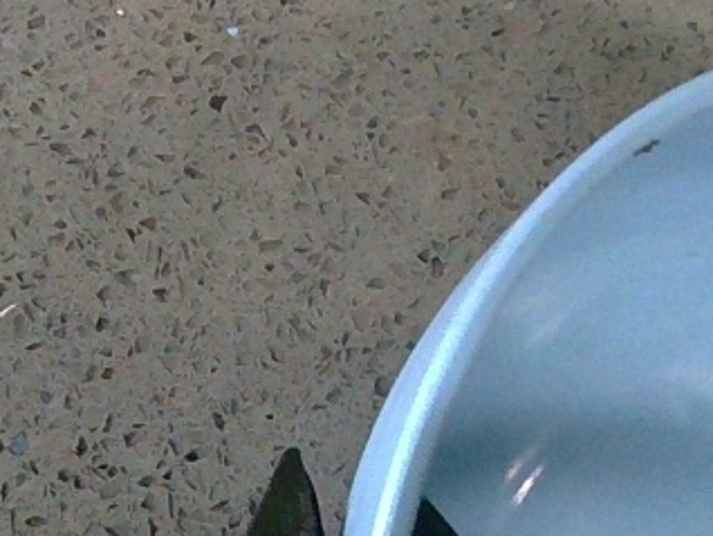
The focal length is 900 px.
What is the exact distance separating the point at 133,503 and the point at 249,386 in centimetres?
2.5

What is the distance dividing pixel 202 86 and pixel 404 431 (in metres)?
0.095

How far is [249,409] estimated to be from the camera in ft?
0.454

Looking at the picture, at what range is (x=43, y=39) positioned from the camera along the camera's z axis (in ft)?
0.495

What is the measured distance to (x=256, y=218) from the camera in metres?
0.148

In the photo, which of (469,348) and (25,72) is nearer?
(469,348)

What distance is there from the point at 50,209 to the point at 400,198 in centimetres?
5.8

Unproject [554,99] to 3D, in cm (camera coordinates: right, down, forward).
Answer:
(3.5, -3.0, 16.6)

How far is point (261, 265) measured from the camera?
146 mm

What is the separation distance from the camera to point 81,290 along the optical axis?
13.9 centimetres

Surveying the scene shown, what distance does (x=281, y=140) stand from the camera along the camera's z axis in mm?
154

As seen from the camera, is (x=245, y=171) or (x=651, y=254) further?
(x=245, y=171)

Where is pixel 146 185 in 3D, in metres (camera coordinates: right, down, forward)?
(-0.035, -0.014, 0.146)

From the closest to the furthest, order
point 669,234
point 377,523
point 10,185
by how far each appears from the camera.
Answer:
point 377,523 → point 669,234 → point 10,185

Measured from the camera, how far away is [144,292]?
0.141 m

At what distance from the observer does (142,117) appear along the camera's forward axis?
150 mm

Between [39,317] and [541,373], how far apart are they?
0.248ft

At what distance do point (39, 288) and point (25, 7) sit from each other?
0.051 m

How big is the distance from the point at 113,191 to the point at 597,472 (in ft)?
0.281

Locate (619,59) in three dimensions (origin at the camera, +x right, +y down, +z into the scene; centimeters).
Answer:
(4.8, -3.8, 17.2)

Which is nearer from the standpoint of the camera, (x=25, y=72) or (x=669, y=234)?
(x=669, y=234)

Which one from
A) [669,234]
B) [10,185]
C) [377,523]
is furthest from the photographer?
[10,185]

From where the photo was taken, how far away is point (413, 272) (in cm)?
15.1
